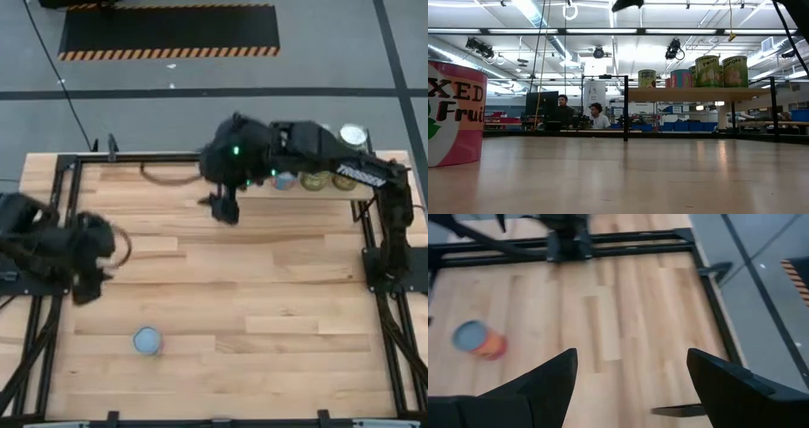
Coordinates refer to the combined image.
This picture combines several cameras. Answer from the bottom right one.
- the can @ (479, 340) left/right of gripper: Left.
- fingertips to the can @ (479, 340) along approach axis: 24.0 cm.
